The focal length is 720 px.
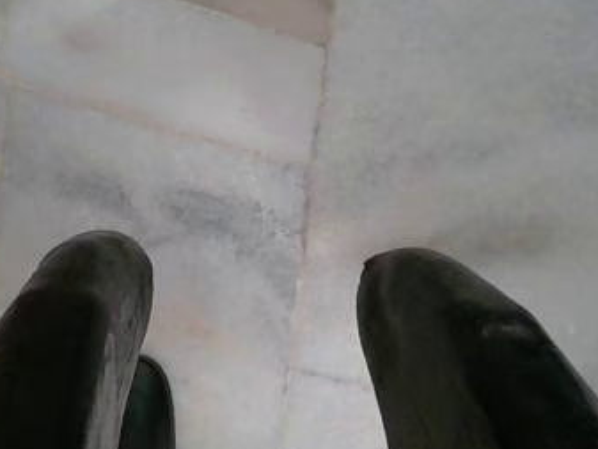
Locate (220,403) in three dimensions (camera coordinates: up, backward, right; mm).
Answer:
(-167, -660, -74)

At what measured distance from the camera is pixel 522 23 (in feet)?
2.379

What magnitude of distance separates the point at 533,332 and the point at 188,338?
594 millimetres

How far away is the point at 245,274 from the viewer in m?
0.669

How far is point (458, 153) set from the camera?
0.707 metres

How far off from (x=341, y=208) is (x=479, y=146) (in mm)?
146

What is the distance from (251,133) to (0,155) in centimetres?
23.7

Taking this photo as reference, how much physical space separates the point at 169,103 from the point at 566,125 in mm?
382

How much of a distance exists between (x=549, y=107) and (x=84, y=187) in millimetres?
451

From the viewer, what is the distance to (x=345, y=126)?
2.269ft

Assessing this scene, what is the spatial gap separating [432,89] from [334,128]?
0.102m

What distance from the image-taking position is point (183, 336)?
25.90 inches

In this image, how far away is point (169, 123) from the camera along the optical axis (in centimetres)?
66.7

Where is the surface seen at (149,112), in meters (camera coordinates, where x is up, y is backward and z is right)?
(0.105, -0.665, -0.142)

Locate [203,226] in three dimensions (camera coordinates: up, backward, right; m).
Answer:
(-0.003, -0.666, -0.091)

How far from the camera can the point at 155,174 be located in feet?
2.174

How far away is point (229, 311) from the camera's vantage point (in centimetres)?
66.5

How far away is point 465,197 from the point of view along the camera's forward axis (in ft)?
2.315
